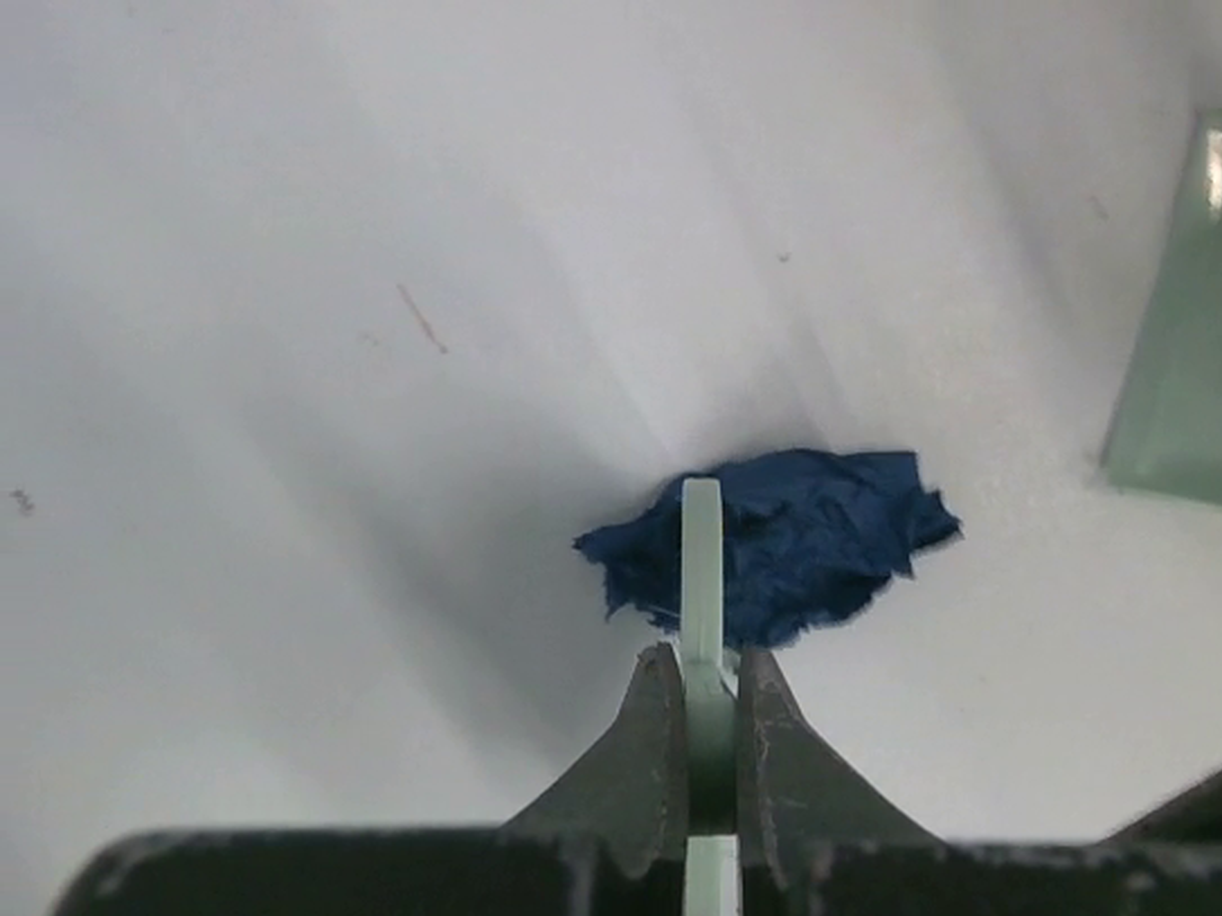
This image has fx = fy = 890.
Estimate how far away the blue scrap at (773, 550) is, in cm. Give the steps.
Physical size ≈ 6.4 cm
Edge pixels: (739, 463), (804, 628)
Apparent size = √((804 − 739)² + (628 − 463)²) = 177 px
Depth = focal length × physical size / apparent size = 890 × 6.4 / 177 = 32.2 cm
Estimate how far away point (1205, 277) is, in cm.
32.8
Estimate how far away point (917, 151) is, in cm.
30.1
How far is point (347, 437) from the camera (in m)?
0.291
